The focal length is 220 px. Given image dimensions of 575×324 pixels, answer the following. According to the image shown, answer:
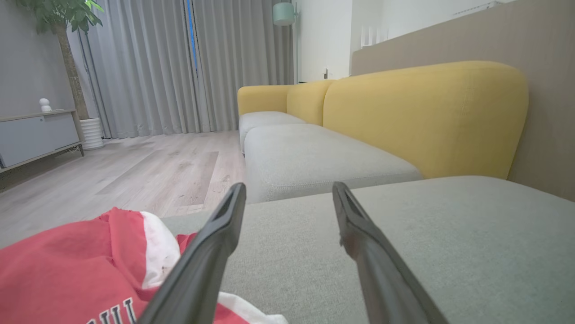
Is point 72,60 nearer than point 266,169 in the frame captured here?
No

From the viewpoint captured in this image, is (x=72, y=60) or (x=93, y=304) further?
(x=72, y=60)

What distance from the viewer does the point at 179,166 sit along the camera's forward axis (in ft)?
6.112

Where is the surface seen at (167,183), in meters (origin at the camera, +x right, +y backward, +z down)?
(-0.840, -1.524, 0.081)

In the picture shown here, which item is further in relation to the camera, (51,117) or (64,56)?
(64,56)

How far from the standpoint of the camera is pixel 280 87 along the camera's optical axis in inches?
109.44

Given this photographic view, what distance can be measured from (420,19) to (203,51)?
2.843 m

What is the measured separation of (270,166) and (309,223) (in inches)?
16.43

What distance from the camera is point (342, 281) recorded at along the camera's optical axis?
0.829 ft

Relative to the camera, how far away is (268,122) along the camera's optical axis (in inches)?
68.63

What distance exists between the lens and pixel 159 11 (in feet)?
9.491

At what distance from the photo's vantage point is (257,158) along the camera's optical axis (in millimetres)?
892

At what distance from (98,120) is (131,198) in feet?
6.525

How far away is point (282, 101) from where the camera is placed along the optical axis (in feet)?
9.002

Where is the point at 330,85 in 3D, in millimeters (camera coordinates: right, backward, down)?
(316, -1601, -632)

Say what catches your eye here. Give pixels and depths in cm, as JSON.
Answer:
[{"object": "garment", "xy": [67, 270], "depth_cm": 14.4}]

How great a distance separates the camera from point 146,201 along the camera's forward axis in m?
1.269

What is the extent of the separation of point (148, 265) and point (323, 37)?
2.592 metres
